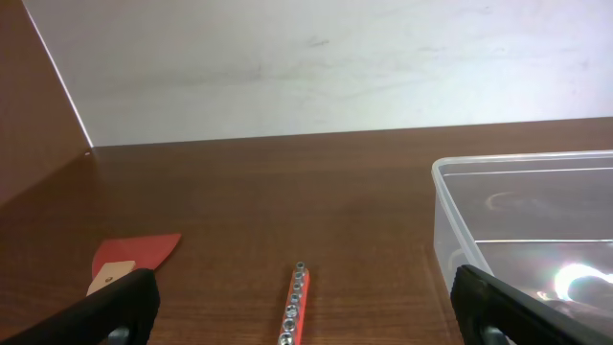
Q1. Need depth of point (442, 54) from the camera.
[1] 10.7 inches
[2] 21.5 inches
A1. 2

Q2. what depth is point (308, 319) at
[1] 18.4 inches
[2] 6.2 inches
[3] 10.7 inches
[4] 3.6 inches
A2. 3

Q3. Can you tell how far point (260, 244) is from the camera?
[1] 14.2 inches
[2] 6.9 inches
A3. 1

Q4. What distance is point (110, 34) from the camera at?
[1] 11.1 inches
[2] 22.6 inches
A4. 2

